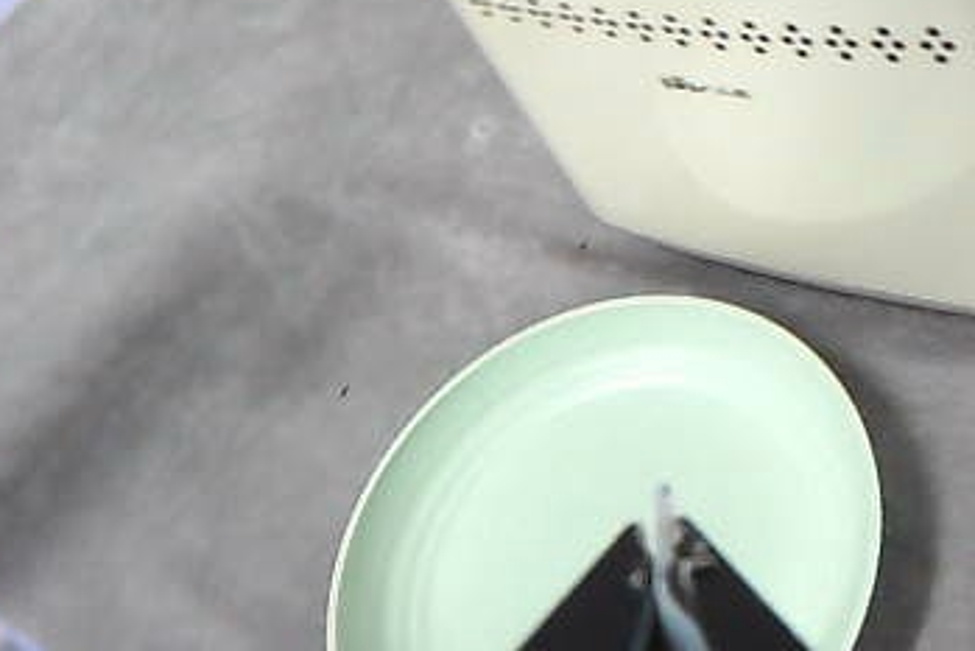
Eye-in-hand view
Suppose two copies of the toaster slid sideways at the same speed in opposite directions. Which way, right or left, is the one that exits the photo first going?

right

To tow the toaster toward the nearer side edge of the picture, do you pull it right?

yes

